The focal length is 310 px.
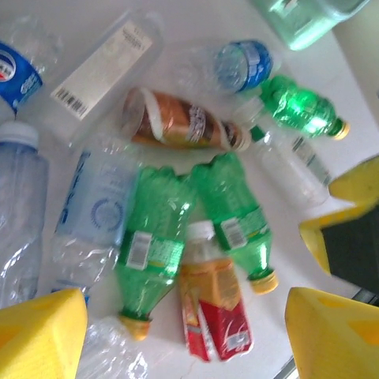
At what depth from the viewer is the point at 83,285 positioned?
25.7 centimetres

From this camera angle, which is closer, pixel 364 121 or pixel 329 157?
pixel 329 157

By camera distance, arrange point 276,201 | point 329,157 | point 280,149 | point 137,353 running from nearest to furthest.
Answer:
point 137,353, point 280,149, point 276,201, point 329,157

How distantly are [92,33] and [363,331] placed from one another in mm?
388

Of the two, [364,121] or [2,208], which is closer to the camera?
[2,208]

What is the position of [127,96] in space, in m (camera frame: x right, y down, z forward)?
(-0.065, -0.097, 0.321)

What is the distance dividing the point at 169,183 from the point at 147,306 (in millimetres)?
116

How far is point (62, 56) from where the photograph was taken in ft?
0.95

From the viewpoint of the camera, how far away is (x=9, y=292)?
0.22m

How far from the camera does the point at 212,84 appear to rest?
412mm

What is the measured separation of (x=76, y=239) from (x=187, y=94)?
0.24 m

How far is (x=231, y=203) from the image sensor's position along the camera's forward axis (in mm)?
334

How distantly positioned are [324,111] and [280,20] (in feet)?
0.58

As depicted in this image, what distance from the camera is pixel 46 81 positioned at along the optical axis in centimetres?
27.3

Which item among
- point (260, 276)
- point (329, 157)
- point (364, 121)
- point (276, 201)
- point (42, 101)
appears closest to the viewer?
point (42, 101)

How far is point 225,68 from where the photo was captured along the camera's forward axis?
391 millimetres

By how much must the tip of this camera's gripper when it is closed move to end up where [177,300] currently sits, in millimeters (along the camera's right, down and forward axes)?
(-12, 84, 237)

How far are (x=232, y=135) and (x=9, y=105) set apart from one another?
0.24 meters

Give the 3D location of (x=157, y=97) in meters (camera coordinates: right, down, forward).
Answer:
(-0.032, -0.091, 0.305)

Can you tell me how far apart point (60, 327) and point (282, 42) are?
566mm

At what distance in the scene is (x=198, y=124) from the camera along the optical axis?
1.084ft

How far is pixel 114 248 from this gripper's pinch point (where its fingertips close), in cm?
18.1

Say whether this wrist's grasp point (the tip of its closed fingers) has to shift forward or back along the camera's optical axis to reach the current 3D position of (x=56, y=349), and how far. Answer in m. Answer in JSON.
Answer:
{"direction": "back", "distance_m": 0.020}

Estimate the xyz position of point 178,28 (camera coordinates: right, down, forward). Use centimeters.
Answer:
(-1.5, -22.0, 42.2)

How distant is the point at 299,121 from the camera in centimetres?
44.1

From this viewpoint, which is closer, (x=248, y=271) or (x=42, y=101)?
(x=42, y=101)

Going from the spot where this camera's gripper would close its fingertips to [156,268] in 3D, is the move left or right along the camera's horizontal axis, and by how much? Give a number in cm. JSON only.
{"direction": "left", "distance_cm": 2.7}
